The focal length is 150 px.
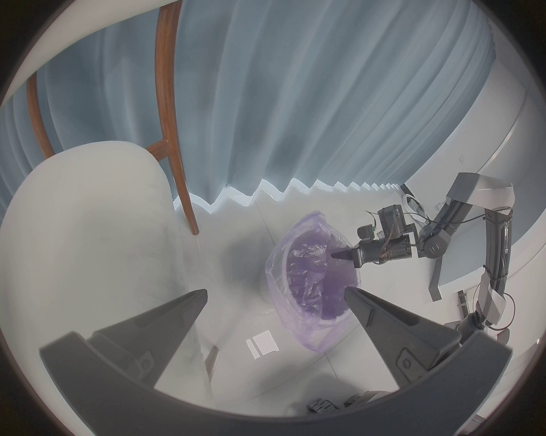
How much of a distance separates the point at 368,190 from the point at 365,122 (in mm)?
865

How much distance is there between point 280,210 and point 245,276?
37.1 cm

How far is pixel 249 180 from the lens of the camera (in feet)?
2.000

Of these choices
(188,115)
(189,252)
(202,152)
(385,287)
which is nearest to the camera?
(188,115)

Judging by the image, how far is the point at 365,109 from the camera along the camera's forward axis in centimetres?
47.4

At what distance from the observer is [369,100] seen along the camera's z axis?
439 millimetres

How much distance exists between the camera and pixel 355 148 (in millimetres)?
715

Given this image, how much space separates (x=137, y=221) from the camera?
0.087 meters

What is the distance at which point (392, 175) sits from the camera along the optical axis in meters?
1.226

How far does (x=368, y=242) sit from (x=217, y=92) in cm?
49.5

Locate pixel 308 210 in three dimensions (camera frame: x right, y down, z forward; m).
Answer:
(0.200, -0.046, 0.812)

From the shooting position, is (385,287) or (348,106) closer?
(348,106)

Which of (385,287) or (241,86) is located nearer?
(241,86)

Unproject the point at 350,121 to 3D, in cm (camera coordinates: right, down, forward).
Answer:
(34.9, -43.2, 53.6)

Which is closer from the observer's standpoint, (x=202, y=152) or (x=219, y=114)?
(x=219, y=114)

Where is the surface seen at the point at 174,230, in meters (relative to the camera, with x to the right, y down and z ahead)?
(-0.087, 0.011, 0.116)

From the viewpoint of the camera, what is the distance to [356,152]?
2.446 feet

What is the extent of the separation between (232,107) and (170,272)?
1.483 feet

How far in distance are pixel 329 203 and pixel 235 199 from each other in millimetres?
588

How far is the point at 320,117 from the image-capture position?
455 millimetres

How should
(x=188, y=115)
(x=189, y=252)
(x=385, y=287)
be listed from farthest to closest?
(x=385, y=287), (x=189, y=252), (x=188, y=115)

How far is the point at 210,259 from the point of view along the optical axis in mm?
503

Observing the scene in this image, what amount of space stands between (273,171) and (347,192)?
68.8cm
